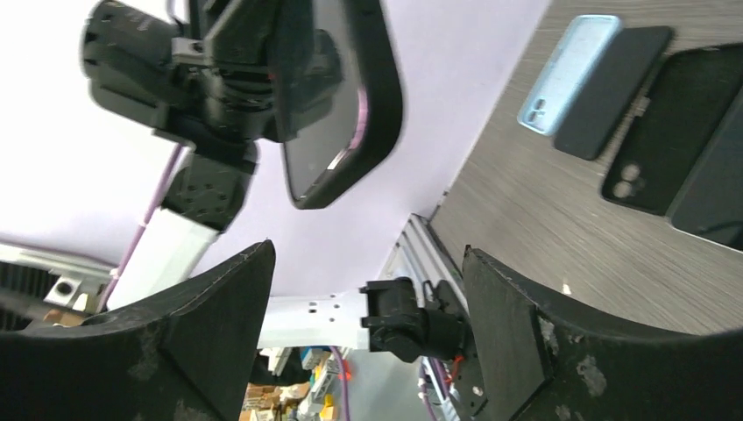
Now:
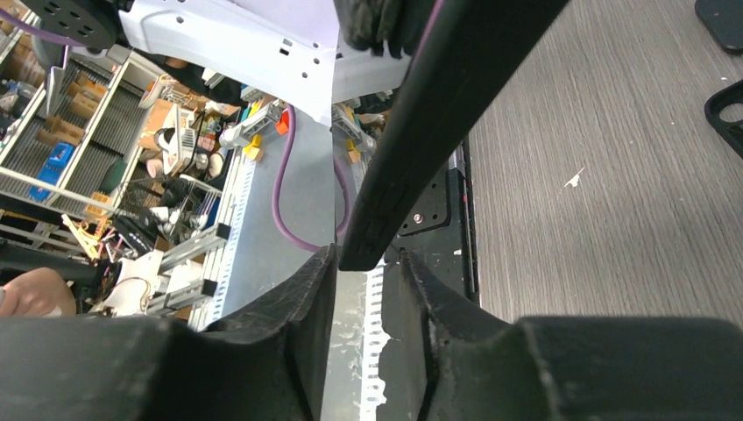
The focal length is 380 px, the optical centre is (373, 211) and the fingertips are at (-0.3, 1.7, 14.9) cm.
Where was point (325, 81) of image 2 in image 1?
[349, 316]
